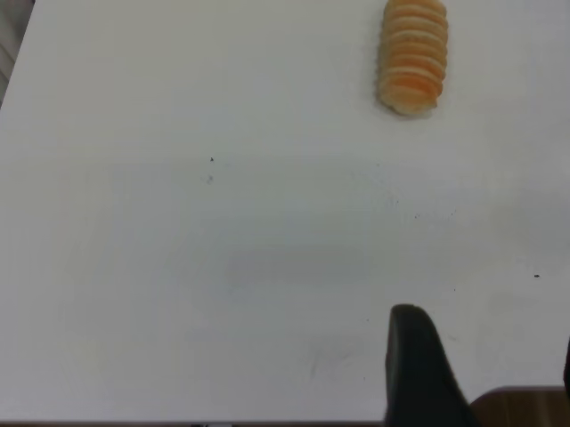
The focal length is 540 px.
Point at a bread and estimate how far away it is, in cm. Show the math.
Position in the image: (413, 56)
Edges: (378, 56), (447, 58)
Apparent size = sqrt((447 - 378)**2 + (58 - 56)**2) = 69 px
Actual size ~ 6.5 cm
Depth = focal length * actual size / apparent size = 540 * 6.5 / 69 = 50.9 cm
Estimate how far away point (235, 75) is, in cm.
56.1
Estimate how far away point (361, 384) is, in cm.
41.6
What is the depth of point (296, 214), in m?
0.48
